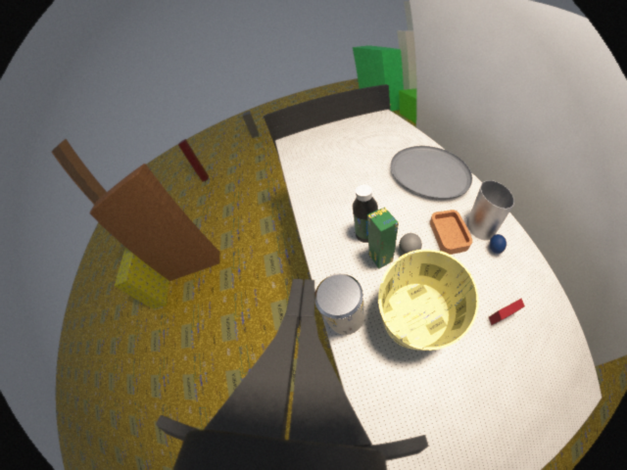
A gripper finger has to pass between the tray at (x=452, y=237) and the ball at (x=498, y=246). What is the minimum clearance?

46 millimeters

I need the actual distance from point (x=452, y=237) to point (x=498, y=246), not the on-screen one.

108 millimeters

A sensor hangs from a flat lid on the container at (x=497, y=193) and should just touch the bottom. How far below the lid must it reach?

105 millimeters

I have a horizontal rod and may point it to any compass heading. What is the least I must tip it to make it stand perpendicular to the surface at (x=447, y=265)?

6 deg

